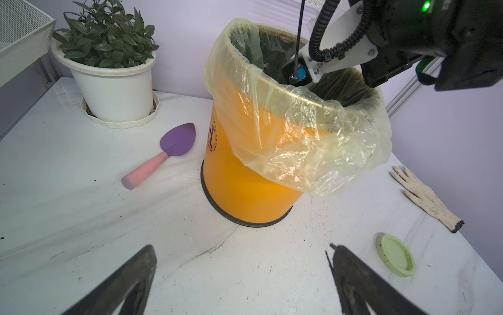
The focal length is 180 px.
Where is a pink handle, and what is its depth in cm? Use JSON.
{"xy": [146, 171], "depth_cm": 33.8}
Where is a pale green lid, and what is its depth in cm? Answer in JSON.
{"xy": [396, 255], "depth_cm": 39.6}
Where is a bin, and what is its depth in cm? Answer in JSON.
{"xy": [244, 177], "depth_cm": 26.1}
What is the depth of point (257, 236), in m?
0.343
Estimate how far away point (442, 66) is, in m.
0.125
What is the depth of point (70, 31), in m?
0.309
